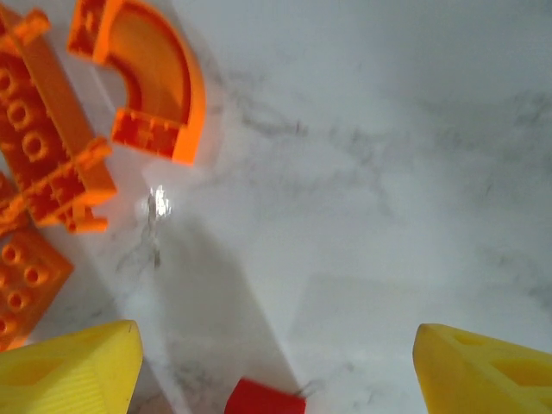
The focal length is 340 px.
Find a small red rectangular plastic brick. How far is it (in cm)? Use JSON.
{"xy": [252, 397], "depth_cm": 15.0}
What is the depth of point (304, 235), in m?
0.15
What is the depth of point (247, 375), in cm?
15.4
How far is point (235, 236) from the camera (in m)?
0.15
